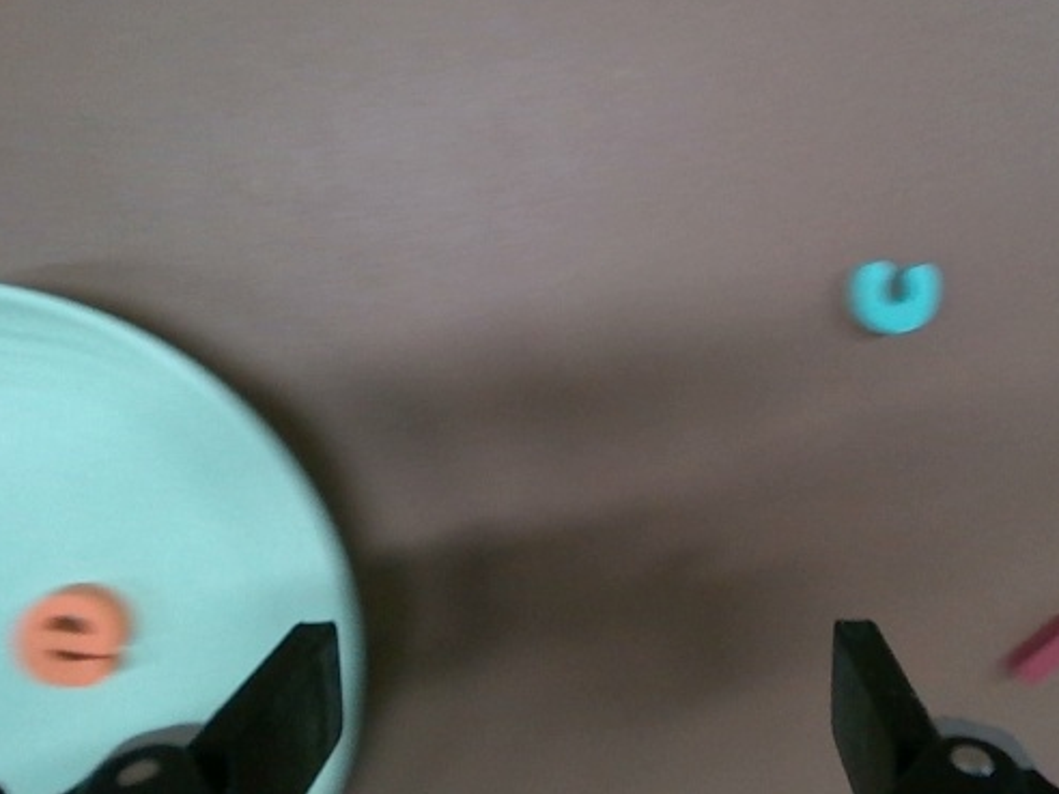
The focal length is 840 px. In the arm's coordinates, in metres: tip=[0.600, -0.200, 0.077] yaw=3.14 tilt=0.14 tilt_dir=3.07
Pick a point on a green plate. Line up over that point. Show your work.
Green plate: pixel (106, 463)
Spot straight below the gripper: (566, 507)
Error right in the image ≈ -0.122 m
Error up in the image ≈ 0.022 m
Image right, in the arm's axes = (cos(yaw), sin(yaw)) = (cos(3.14), sin(3.14)) = (-1.000, 0.002)
Image up, in the arm's axes = (-sin(yaw), cos(yaw)) = (-0.002, -1.000)
Move = error right × image right + error up × image up = -0.122 × (-1.000, 0.002) + 0.022 × (-0.002, -1.000) = (0.122, -0.022) m
New position = tip + move = (0.600, -0.200) + (0.122, -0.022) = (0.722, -0.222) m
Distance to move = √(0.122² + (-0.022)²) = 0.124 m
Lined up already (within 0.02 m)? 0.124 ≥ 0.02, so no
